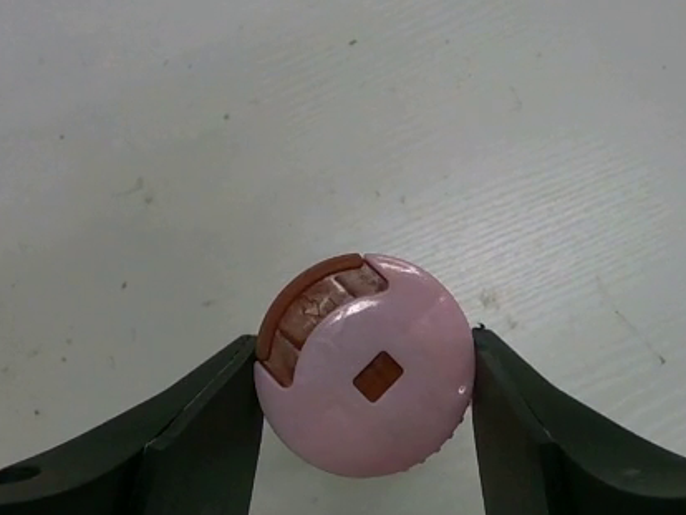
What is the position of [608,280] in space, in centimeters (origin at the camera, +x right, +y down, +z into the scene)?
(10.1, 0.9, 24.1)

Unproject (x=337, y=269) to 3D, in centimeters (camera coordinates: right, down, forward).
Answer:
(-0.1, 0.2, 13.6)

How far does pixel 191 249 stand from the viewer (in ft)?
0.857

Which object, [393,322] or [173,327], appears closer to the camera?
[393,322]

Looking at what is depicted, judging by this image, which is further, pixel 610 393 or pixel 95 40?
pixel 95 40

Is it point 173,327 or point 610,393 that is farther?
point 173,327

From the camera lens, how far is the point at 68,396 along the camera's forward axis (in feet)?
0.833

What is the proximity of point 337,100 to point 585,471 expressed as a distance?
0.723ft

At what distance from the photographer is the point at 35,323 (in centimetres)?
26.2

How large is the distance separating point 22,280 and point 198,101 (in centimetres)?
10.0

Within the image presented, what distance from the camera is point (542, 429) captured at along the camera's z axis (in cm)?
8.6

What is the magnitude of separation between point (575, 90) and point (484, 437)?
0.185 meters

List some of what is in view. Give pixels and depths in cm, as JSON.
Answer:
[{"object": "pink-capped bottle", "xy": [370, 388], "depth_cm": 12.9}]

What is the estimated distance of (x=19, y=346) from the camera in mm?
261

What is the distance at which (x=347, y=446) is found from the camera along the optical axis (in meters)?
0.129

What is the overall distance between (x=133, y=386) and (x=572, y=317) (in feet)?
0.551

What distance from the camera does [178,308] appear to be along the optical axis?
0.256 m

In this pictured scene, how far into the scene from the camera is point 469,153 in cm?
25.7
